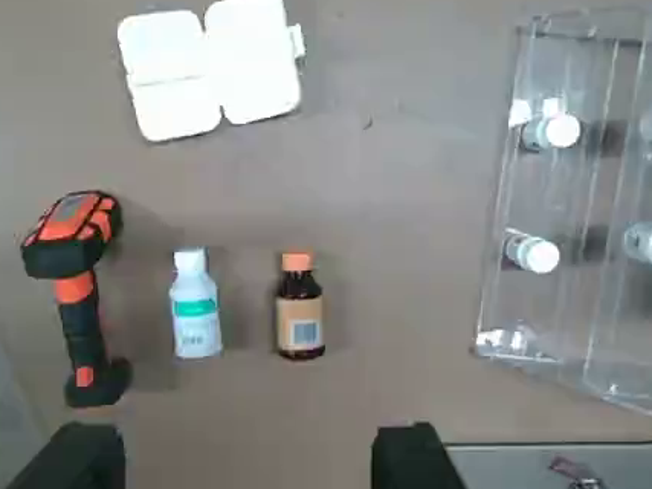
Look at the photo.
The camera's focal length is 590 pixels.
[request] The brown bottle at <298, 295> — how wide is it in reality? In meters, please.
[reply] Maybe 0.040 m.
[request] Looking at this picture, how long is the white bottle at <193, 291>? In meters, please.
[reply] About 0.100 m.
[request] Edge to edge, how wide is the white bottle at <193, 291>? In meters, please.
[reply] Around 0.042 m across.
